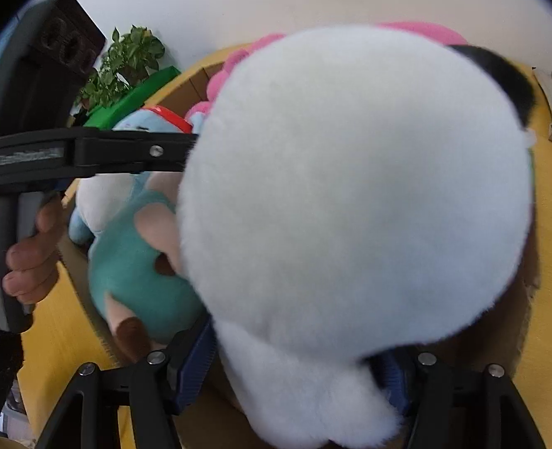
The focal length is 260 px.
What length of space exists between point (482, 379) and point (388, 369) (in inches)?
1.41

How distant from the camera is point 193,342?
0.287 feet

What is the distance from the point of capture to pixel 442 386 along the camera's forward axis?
5.0 cm

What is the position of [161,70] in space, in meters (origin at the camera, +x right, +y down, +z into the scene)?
(-0.607, -0.807, 1.069)

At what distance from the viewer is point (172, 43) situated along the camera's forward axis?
0.958 m

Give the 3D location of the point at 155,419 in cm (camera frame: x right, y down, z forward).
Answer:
(-3.1, 4.7, 4.5)

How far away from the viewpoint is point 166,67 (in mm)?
1117

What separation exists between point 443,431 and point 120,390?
0.091 metres

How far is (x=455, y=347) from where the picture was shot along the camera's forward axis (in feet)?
0.556

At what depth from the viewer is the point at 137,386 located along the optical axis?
56 millimetres

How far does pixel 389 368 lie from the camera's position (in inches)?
2.95

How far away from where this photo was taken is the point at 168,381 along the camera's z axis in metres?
0.065

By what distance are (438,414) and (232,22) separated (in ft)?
3.613

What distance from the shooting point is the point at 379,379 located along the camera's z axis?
8.4 cm

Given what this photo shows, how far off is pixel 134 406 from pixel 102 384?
2.3 centimetres

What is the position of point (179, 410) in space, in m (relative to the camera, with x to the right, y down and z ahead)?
(-0.031, 0.056, 0.059)

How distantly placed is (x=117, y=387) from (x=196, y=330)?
0.044m
